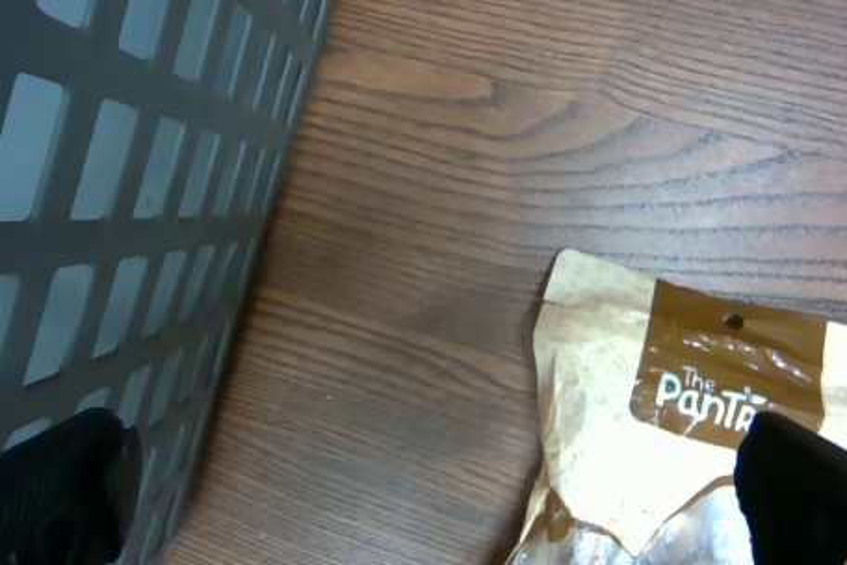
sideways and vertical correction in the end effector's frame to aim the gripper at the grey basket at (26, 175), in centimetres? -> left: 7.3, up: 3.2
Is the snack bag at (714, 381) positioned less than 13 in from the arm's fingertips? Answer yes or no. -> Yes
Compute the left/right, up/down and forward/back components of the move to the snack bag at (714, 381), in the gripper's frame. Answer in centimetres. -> right: 11.6, down: 8.3, forward: 11.5
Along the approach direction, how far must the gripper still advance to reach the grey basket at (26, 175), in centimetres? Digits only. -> 3.5
